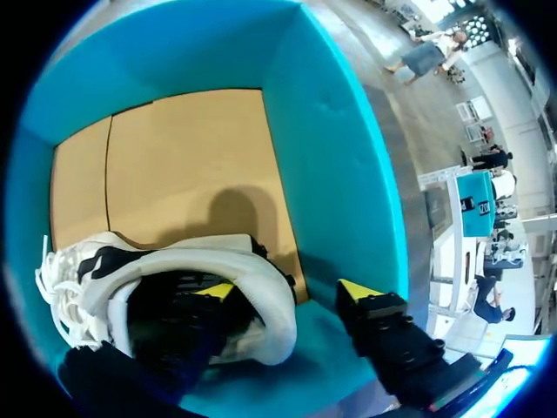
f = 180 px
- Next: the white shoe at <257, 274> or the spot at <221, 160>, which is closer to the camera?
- That would be the white shoe at <257, 274>.
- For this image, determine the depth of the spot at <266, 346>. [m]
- It's roughly 0.077 meters from the lens.
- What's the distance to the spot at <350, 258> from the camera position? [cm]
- About 11.9 centimeters from the camera.
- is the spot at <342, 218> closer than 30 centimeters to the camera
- Yes.
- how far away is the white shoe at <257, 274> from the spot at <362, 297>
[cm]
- I get 5.2 centimeters.
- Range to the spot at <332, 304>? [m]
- 0.158 meters or so.
